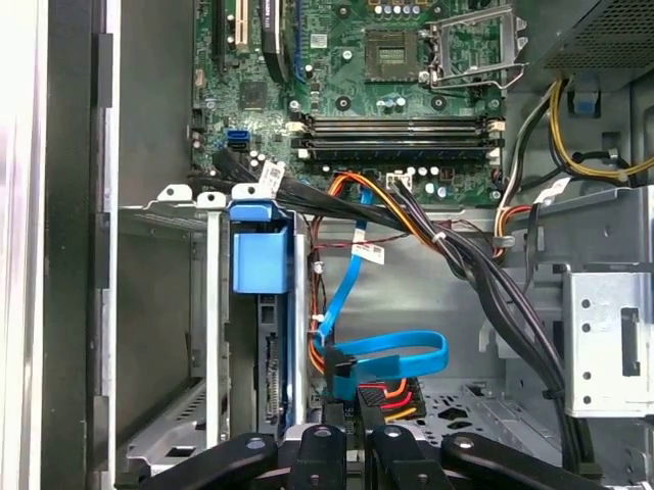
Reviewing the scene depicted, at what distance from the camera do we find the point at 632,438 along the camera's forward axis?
178mm

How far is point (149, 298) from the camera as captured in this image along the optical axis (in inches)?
9.77

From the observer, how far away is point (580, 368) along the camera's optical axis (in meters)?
0.17

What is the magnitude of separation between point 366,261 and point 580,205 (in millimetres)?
163

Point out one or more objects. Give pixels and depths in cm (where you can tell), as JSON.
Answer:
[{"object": "disk", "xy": [273, 362], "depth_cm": 18.2}, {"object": "blue data cable", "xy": [393, 358]}]

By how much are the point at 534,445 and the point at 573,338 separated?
86 mm

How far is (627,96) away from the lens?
1.066 ft

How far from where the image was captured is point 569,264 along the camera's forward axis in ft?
0.74

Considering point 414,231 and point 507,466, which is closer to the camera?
point 507,466

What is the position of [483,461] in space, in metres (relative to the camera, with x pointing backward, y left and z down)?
(-0.099, -0.039, 0.052)

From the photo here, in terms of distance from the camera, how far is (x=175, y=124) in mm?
282

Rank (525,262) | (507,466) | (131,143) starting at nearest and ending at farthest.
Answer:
(507,466) < (131,143) < (525,262)

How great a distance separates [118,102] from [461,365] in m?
0.30

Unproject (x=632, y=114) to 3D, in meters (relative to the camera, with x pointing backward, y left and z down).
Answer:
(-0.325, -0.249, -0.109)

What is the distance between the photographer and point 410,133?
30.7 cm

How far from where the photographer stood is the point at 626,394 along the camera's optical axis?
16.7 centimetres

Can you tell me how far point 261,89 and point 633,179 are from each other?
0.30 meters

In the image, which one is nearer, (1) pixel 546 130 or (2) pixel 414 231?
(2) pixel 414 231
